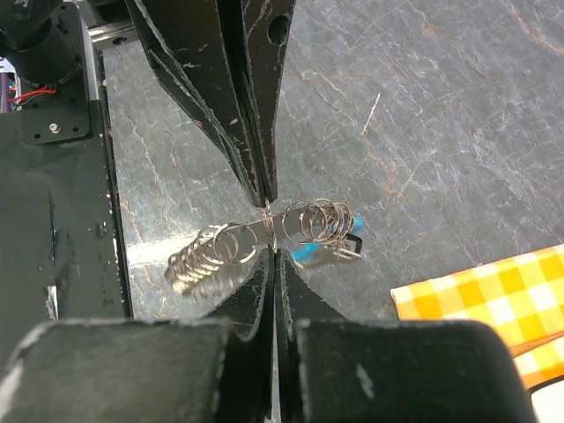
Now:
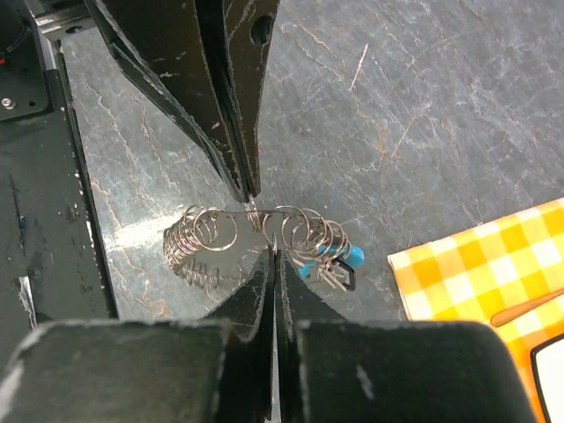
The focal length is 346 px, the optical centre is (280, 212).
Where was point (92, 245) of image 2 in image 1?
[116, 261]
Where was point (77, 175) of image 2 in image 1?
[108, 196]
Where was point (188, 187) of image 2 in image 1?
[208, 213]
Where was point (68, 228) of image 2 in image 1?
[96, 244]
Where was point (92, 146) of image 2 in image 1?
[124, 170]
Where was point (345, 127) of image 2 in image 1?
[356, 167]
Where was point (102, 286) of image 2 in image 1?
[122, 300]
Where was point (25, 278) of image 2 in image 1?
[53, 287]
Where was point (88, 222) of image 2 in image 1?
[114, 239]
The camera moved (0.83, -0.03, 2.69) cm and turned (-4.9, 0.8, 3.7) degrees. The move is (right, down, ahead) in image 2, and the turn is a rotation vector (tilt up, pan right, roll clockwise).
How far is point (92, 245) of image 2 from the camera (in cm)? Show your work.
Same point in image 1: (116, 261)
Lens distortion: small
Without the rotation = (116, 261) rotated by (4.9, -0.8, -3.7) degrees = (114, 242)
Parallax in x = 114 - 92 = 22 px
Pixels from centre = 114 - 280 = -166 px
Depth = (focal length · move right - pixels from centre · move ahead) / parallax = (346 · 0.83 - (-166) · 2.69) / 22 = (287.18 - (-446.54)) / 22 = 733.72 / 22 = 33.4 cm
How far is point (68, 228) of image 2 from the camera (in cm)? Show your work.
Same point in image 1: (96, 244)
Lens distortion: small
Without the rotation = (96, 244) rotated by (4.9, -0.8, -3.7) degrees = (92, 226)
Parallax in x = 92 - 68 = 24 px
Pixels from centre = 92 - 280 = -188 px
Depth = (focal length · move right - pixels from centre · move ahead) / parallax = (346 · 0.83 - (-188) · 2.69) / 24 = (287.18 - (-505.72)) / 24 = 792.9 / 24 = 33.0 cm
